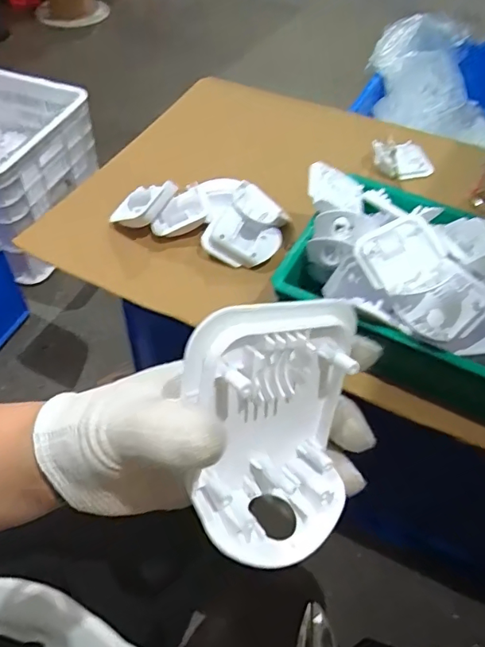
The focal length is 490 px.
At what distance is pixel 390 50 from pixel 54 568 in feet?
3.702

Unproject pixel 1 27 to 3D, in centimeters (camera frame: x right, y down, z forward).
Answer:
(-90.4, -111.0, 184.2)

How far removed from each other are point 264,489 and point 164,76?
72.99 inches

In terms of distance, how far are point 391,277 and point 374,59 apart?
0.741 m

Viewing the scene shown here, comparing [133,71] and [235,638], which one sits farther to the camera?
[133,71]

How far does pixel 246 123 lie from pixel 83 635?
2.719ft

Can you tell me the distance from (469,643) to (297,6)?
1.957 m

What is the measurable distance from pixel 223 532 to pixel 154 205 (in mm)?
583

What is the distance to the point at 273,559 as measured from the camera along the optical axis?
204mm

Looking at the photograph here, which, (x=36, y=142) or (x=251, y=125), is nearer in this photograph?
(x=251, y=125)

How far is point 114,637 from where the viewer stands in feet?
1.276

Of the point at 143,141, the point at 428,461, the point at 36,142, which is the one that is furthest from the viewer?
the point at 36,142

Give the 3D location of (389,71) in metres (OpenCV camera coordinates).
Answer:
(0.315, -0.539, 1.049)

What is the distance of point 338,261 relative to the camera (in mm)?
595

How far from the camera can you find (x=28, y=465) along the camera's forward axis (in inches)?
9.65

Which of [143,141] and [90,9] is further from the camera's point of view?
[90,9]

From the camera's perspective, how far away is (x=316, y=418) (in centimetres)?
23.7

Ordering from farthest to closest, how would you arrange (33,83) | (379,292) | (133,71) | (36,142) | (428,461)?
(133,71)
(33,83)
(36,142)
(428,461)
(379,292)

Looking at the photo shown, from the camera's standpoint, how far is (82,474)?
0.729ft

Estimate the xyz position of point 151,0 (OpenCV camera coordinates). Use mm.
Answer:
(-372, -1322, 2011)

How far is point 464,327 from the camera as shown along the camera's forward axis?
531mm

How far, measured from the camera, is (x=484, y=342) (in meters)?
0.538

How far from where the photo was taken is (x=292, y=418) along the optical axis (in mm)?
229
